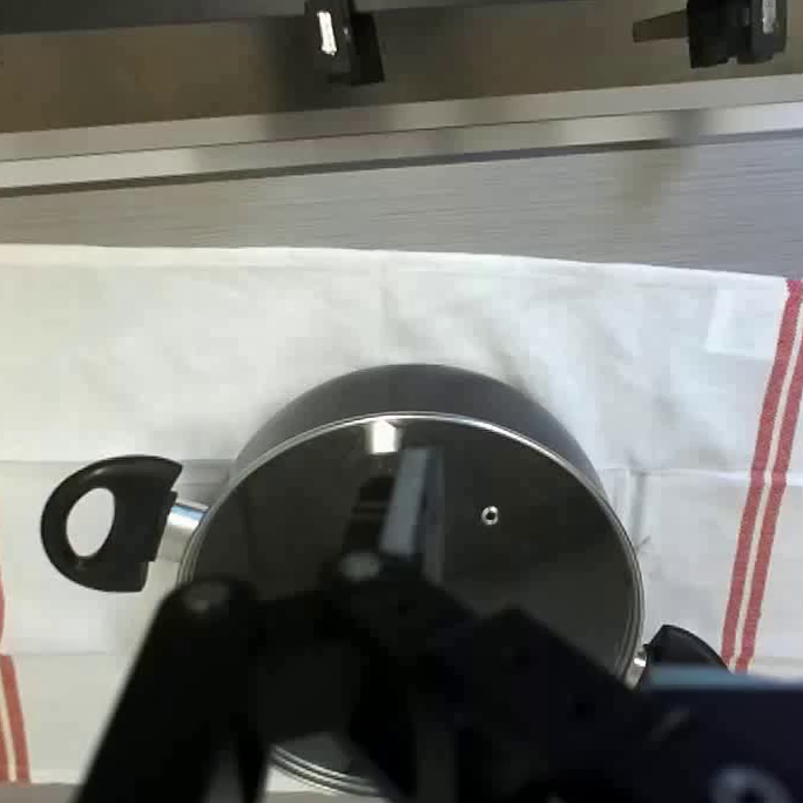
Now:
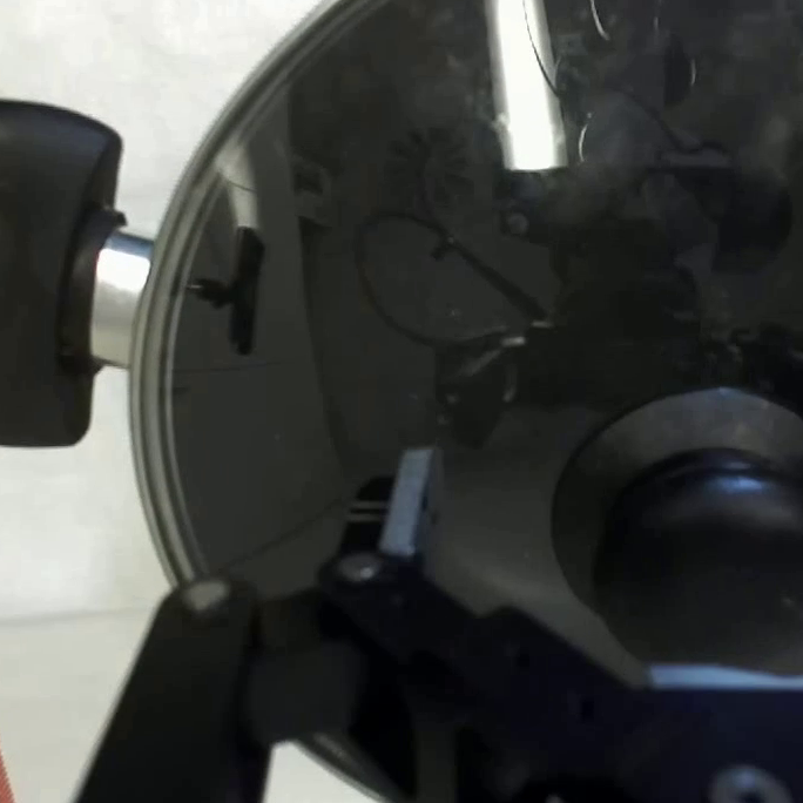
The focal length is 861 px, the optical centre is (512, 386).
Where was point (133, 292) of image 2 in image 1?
[190, 529]
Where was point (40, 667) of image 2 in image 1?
[62, 681]
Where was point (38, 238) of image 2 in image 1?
[142, 508]
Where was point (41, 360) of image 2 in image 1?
[134, 557]
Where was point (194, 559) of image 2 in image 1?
hidden
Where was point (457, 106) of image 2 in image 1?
[333, 486]
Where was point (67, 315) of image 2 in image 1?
[149, 537]
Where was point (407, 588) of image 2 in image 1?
on the gripper
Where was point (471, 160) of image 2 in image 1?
[337, 506]
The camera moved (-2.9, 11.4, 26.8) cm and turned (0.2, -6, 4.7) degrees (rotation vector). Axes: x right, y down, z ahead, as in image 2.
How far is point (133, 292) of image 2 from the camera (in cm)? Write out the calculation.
In image 1: (190, 529)
Lens distortion: small
Corrected for the turn = (190, 529) rotated by (-0.2, 6, -4.7) degrees = (301, 549)
Parallax in y = 549 - 292 = 257 px
Pixels from centre = 549 - 386 = 163 px
Depth = (focal length * move down - pixels from centre * move ahead) / parallax = (861 * 11.4 - 163 * 26.8) / 257 = (9815.4 - 4368.4) / 257 = 5447 / 257 = 21.2 cm
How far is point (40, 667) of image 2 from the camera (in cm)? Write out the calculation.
In image 1: (62, 681)
Lens distortion: small
Corrected for the turn = (62, 681) rotated by (-0.2, 6, -4.7) degrees = (195, 702)
Parallax in x = 195 - 40 = 155 px
Pixels from centre = 195 - 512 = -317 px
Depth = (focal length * move right - pixels from centre * move ahead) / parallax = (861 * (-2.9) - (-317) * 26.8) / 155 = (-2496.9 - (-8495.6)) / 155 = 5998.7 / 155 = 38.7 cm
